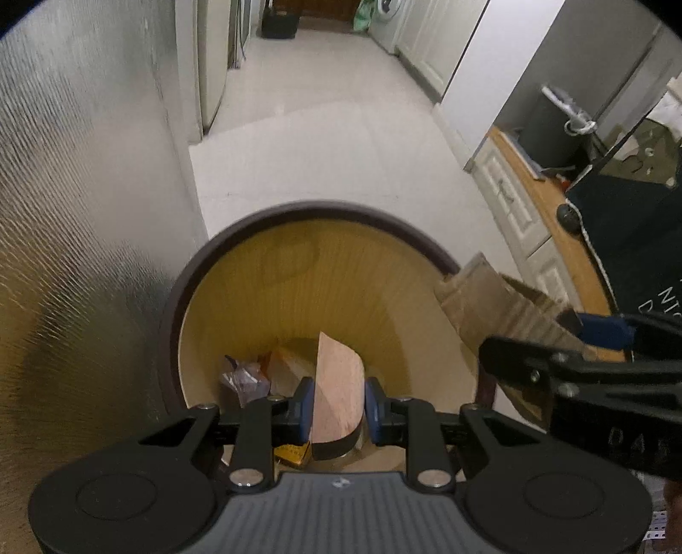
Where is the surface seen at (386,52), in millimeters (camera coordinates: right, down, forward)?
(332, -1864, 1714)

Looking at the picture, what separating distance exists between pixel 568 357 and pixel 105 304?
0.846 feet

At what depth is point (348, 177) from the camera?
1.010 m

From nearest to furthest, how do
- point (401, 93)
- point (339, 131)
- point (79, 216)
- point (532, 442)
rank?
point (532, 442) → point (79, 216) → point (339, 131) → point (401, 93)

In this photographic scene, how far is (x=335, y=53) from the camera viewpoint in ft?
5.047

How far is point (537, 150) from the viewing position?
874 millimetres

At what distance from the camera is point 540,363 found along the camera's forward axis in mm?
108

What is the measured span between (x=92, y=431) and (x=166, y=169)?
0.262 m

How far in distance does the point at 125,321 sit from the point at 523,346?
260 millimetres

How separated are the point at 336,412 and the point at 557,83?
1309 millimetres

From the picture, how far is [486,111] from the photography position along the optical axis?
982mm

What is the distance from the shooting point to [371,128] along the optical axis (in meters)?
1.179

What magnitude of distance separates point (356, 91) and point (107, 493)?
1.705m

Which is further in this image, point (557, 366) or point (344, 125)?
point (344, 125)

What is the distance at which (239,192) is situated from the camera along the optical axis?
2.940 feet

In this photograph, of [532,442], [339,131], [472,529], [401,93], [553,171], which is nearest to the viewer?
[472,529]

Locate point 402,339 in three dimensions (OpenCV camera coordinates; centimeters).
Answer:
(7.1, 3.3, 36.4)

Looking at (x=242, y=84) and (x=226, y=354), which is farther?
(x=242, y=84)

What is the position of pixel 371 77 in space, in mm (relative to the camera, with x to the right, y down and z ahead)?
(176, -1317, 1437)

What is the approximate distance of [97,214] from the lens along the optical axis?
0.507 feet

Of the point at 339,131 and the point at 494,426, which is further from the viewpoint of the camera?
the point at 339,131

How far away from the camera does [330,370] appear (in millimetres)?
163

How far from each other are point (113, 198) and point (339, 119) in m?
1.238
